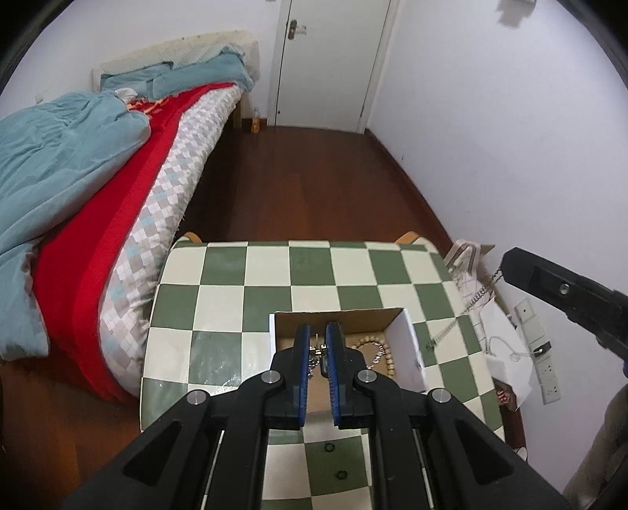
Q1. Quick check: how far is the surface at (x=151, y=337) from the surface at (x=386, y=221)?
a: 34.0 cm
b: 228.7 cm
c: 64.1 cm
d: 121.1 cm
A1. d

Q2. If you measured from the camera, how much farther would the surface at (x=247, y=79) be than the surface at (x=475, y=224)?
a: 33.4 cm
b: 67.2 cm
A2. a

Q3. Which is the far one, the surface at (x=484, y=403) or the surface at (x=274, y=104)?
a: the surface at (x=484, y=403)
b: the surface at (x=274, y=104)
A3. b

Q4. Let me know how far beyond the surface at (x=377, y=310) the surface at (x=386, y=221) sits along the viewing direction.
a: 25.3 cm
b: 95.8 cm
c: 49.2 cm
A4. b

